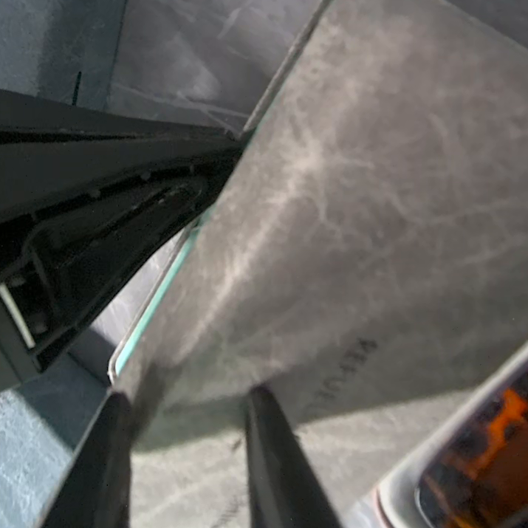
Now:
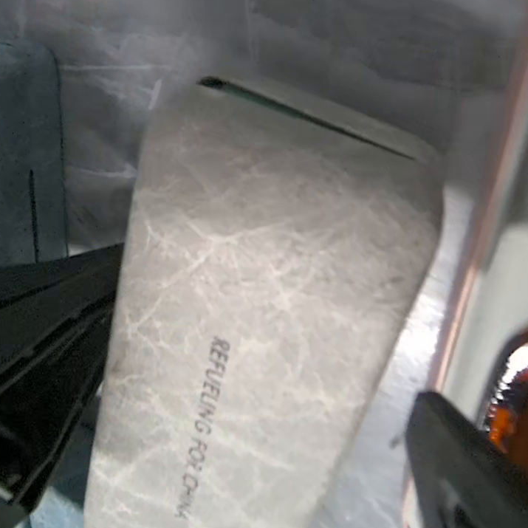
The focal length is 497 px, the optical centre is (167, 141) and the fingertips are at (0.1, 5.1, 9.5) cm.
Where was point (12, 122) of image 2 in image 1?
[75, 14]
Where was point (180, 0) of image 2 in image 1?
out of view
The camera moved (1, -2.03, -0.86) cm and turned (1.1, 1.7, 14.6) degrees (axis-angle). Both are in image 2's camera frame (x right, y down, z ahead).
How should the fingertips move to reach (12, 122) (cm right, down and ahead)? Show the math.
In image 1: (75, 14)
Lens distortion: small, but non-square pixels can throw off triangulation
Depth by eye ≈ 17.1 cm
Right of the camera = (x - centre x) · depth / focal length = (12 - 167) · 17.1 / 497 = -5.3 cm
Down from the camera = (y - centre y) · depth / focal length = (122 - 141) · 17.1 / 497 = -0.7 cm
Offset = (right, down, depth) - fingertips = (-5.3, -0.7, 17.1) - (0.1, 5.1, 9.5) = (-5.4, -5.8, 7.6) cm
Between the fingers? no
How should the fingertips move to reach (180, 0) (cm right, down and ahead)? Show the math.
In image 1: out of view, so can't triangulate
Depth by eye ≈ 15.7 cm
Right of the camera ≈ 0.4 cm
Down from the camera ≈ -4.2 cm
Offset = (right, down, depth) - fingertips = (0.4, -4.2, 15.7) - (0.1, 5.1, 9.5) = (0.3, -9.3, 6.2) cm
Between the fingers? no
